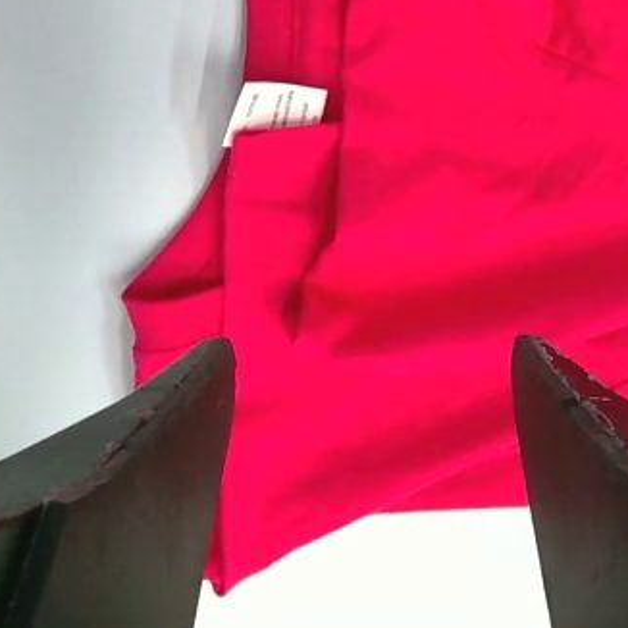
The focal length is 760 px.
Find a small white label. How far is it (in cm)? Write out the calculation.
Pixel: (274, 110)
Edges: (263, 81), (276, 127)
Apparent size = √((276 - 263)² + (127 - 81)²) = 48 px
Physical size ≈ 1.7 cm
Depth = focal length × physical size / apparent size = 760 × 1.7 / 48 = 26.9 cm
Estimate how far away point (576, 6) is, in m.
0.28
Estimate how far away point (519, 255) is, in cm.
30.2
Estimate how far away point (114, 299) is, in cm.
28.0
